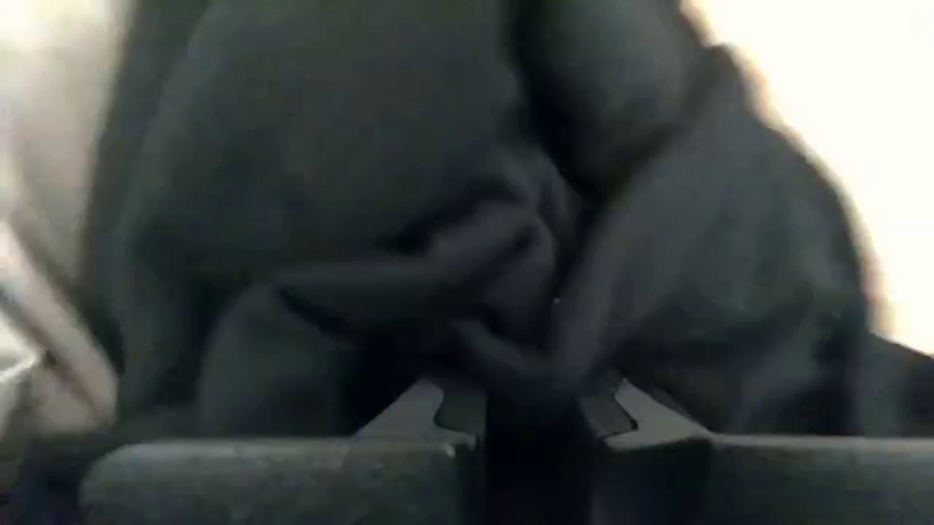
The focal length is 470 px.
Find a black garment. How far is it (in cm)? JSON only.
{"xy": [477, 184], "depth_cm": 9.3}
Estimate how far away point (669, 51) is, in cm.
9.6
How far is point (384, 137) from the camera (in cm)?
9.1
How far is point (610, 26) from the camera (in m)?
0.090
